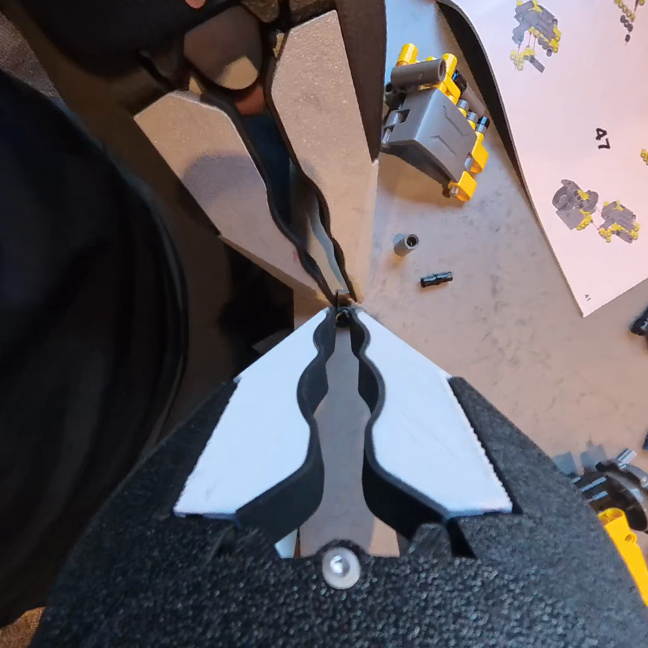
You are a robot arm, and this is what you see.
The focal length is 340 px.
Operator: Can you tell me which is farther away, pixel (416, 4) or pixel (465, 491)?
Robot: pixel (416, 4)
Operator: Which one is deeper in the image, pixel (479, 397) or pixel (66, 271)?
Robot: pixel (66, 271)
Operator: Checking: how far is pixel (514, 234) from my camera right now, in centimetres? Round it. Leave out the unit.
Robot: 18
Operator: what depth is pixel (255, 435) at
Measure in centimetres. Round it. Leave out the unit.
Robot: 8
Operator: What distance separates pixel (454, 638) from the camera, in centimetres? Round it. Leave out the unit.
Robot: 4
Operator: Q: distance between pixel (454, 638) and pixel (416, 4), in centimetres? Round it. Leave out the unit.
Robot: 24
